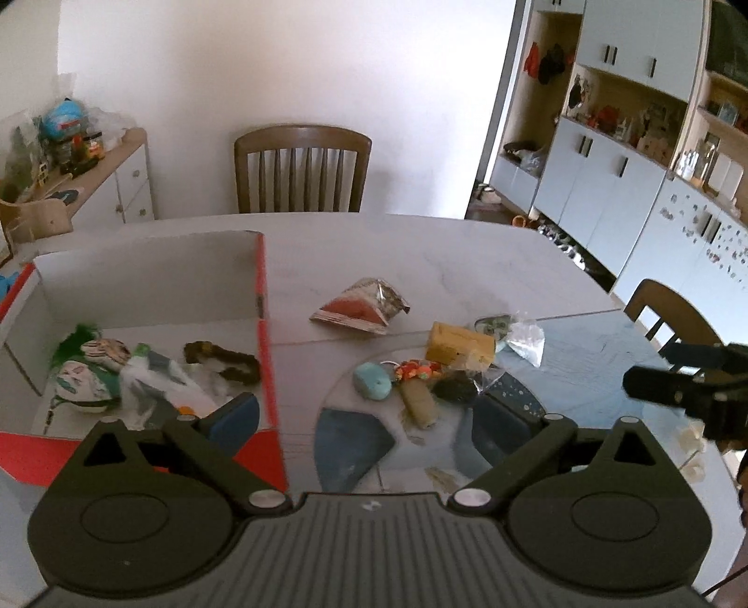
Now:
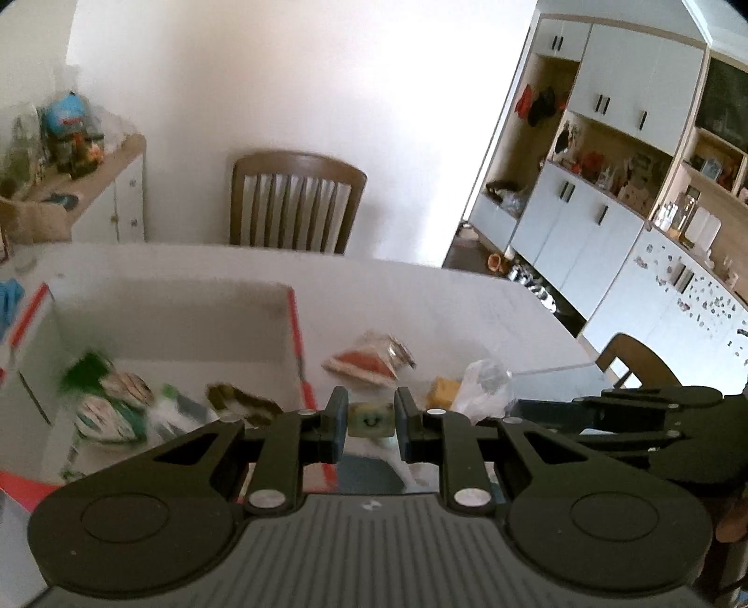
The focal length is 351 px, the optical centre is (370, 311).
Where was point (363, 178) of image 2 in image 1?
[368, 143]
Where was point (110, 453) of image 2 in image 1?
[86, 416]
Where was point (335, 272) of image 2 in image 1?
[330, 229]
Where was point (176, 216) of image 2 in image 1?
[185, 202]
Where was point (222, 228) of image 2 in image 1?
[231, 206]
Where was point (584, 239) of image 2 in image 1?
[606, 194]
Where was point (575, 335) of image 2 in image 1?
[607, 291]
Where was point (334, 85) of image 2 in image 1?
[328, 54]
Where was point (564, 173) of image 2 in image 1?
[581, 128]
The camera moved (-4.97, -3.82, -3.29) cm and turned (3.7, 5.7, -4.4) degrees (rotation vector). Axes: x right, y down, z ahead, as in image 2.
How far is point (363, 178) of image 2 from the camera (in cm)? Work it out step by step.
Same point in image 1: (368, 143)
Lens distortion: too large to triangulate
Depth ≈ 110.1 cm
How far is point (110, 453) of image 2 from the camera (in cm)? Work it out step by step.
Same point in image 1: (86, 416)
Lens distortion: too large to triangulate
Depth ≈ 23.4 cm
